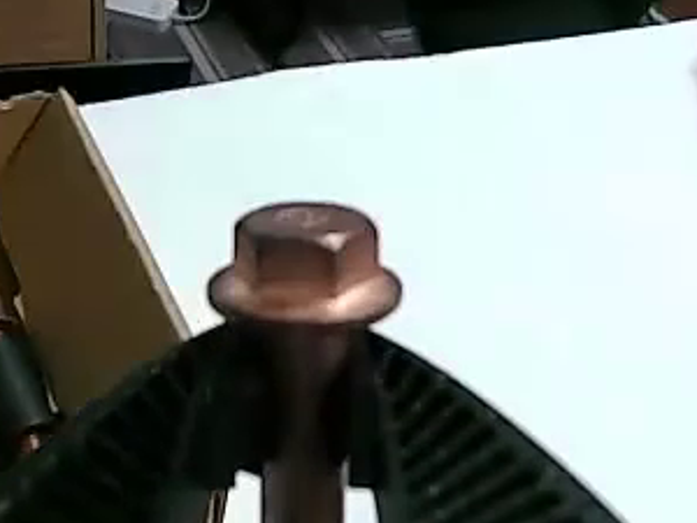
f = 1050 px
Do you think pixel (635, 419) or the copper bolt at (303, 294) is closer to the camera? copper bolt at (303, 294)
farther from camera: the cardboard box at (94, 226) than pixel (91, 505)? yes
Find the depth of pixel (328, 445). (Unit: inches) 5.1
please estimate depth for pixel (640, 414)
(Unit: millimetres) 360
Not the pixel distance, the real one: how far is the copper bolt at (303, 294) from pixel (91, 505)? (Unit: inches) 1.4
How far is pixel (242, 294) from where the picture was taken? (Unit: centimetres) 12.5
